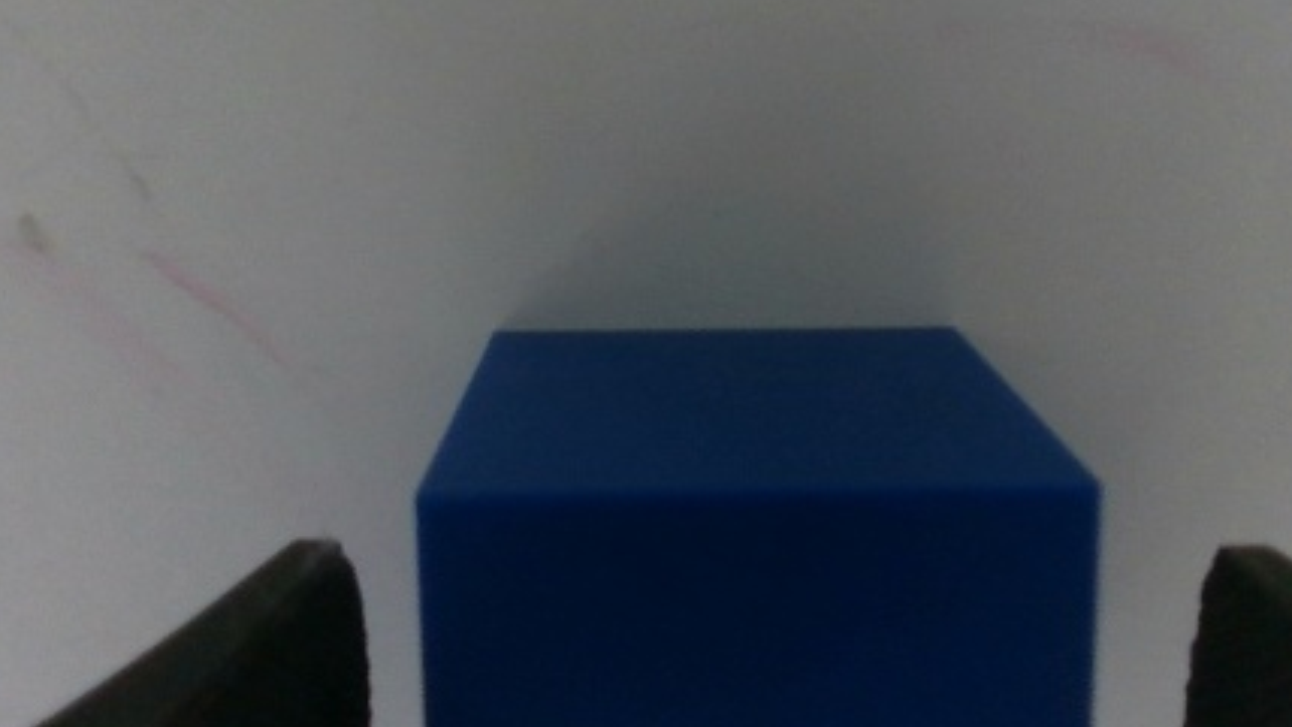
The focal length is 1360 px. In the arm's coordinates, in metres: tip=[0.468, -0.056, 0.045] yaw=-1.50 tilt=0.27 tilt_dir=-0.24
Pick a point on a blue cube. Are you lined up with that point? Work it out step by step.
Blue cube: pixel (756, 565)
Going straight down, the gripper lands at: (773, 652)
Offset right in the image ≈ -0.003 m
Offset up in the image ≈ 0.012 m
Image right, in the arm's axes = (cos(yaw), sin(yaw)) = (cos(-1.50), sin(-1.50)) = (0.071, -0.997)
Image up, in the arm's axes = (-sin(yaw), cos(yaw)) = (0.997, 0.071)
Move = offset right · image right + offset up · image up = -0.003 · (0.071, -0.997) + 0.012 · (0.997, 0.071) = (0.012, 0.004) m
Target = tip + move = (0.468, -0.056) + (0.012, 0.004) = (0.480, -0.052) m
Distance to move = √(0.012² + 0.004²) = 0.013 m
Lined up (within 0.02 m)? 0.013 < 0.02, so yes
